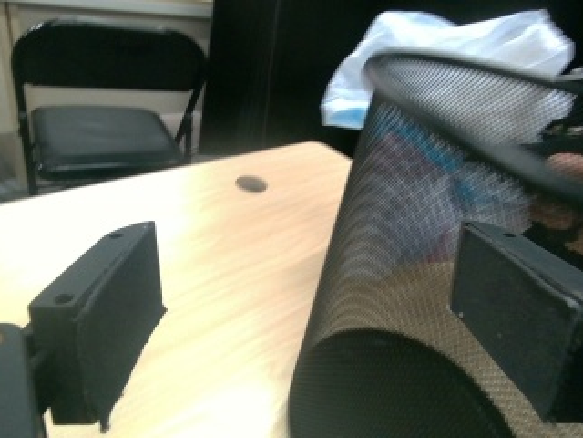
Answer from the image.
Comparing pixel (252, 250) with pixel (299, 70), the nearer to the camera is pixel (252, 250).
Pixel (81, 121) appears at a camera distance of 1.164 metres.
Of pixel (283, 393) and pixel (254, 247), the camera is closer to pixel (283, 393).
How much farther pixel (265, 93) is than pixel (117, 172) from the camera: 0.565 metres.
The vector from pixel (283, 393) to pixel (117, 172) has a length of 0.920 metres.
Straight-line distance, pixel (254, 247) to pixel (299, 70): 1.252 metres.
